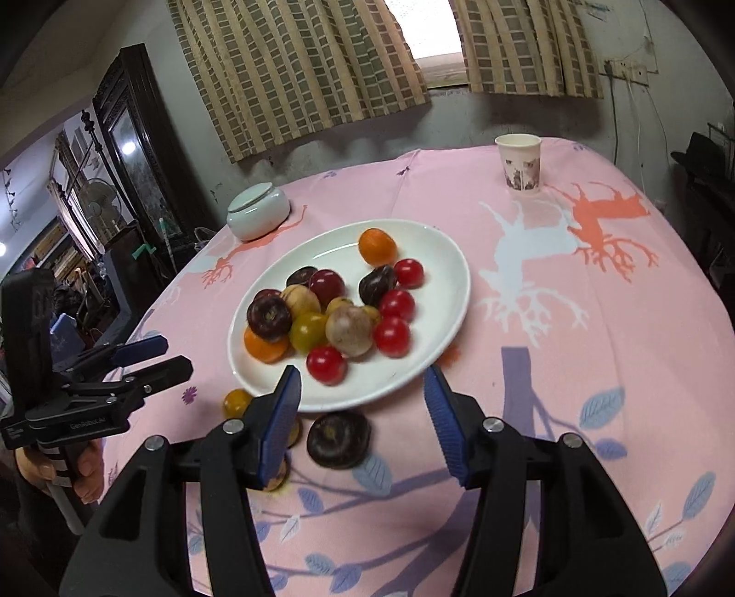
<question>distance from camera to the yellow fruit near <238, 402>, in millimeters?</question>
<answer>about 216 mm</answer>
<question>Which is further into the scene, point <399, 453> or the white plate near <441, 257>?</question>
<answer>the white plate near <441, 257></answer>
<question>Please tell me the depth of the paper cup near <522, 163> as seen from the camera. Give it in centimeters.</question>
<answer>about 31.7 cm</answer>
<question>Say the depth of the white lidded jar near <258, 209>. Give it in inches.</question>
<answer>about 19.8 in</answer>
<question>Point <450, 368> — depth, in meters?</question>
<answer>about 0.215 m</answer>
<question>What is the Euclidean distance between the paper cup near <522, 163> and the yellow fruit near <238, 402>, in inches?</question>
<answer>about 17.5 in</answer>
